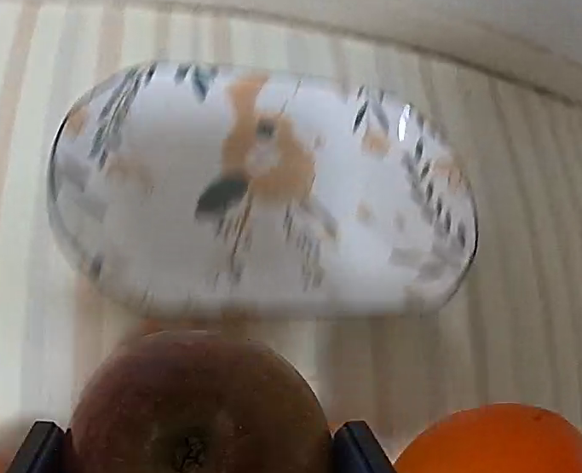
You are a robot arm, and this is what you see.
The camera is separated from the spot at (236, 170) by 0.323 m.
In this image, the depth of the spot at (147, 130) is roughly 0.310 m.
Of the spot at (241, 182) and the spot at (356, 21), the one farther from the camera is the spot at (356, 21).
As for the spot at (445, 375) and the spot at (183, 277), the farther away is the spot at (445, 375).
